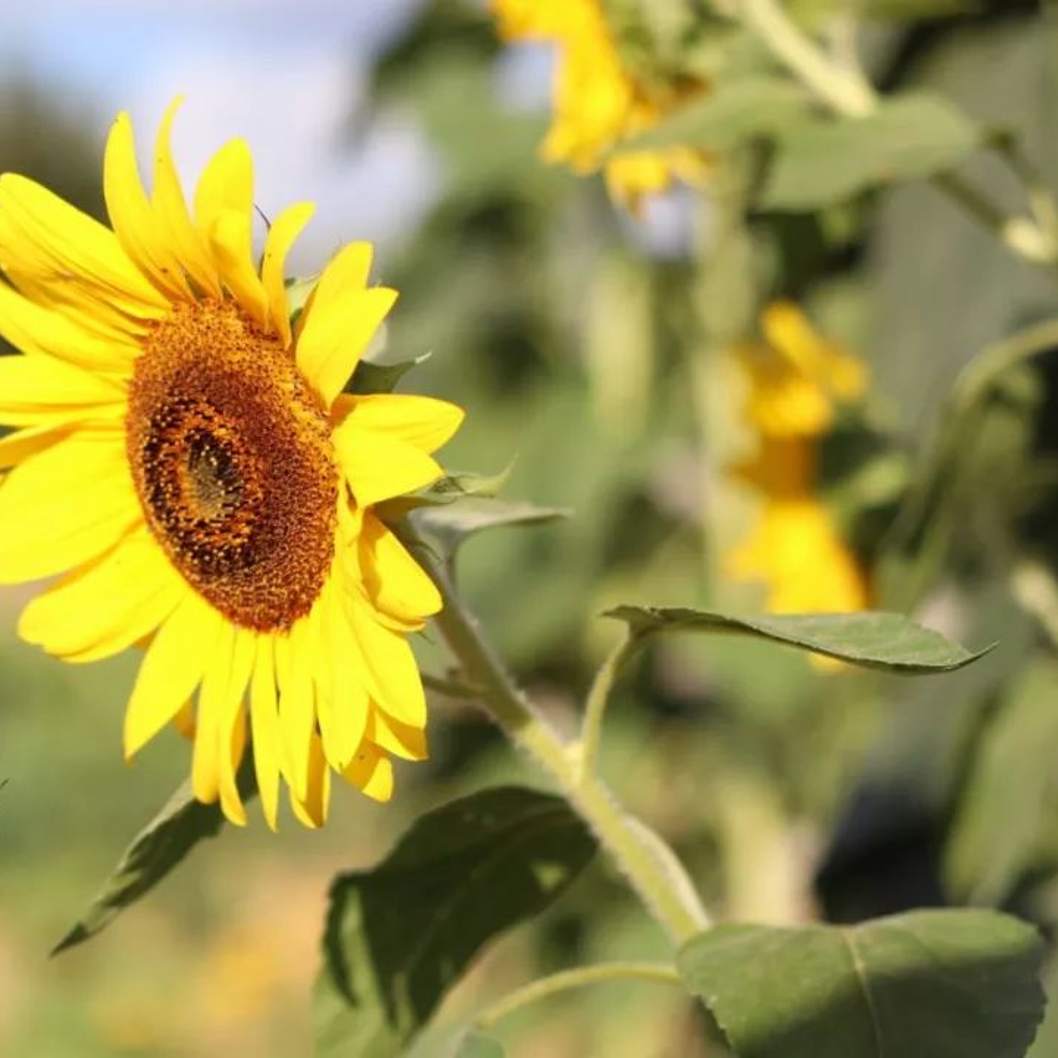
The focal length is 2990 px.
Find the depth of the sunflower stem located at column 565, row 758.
56.0 centimetres
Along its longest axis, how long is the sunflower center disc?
6.4 centimetres
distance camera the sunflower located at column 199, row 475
59.0 centimetres
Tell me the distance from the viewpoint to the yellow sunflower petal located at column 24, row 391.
58.0 centimetres
